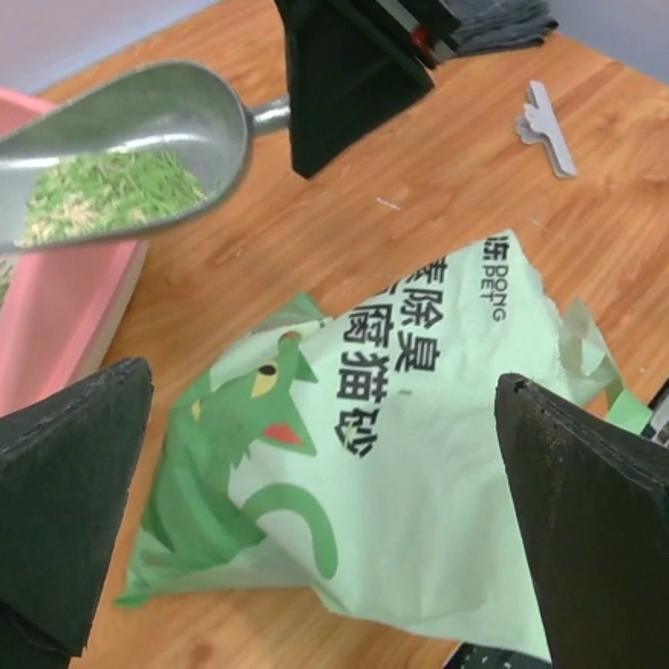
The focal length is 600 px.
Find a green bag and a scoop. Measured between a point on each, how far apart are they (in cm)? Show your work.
Green bag: pixel (332, 466), depth ≈ 31.7 cm
Scoop: pixel (179, 109), depth ≈ 30.3 cm
Offset across the image ≈ 20.0 cm
Depth offset = 31.7 - 30.3 = 1.4 cm
Total distance = sqrt(offset across the image^2 + depth offset^2) = sqrt(20.0^2 + 1.4^2) = 20.0 cm
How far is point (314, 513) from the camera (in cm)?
30.5
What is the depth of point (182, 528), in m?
0.367
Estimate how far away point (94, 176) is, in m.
0.298
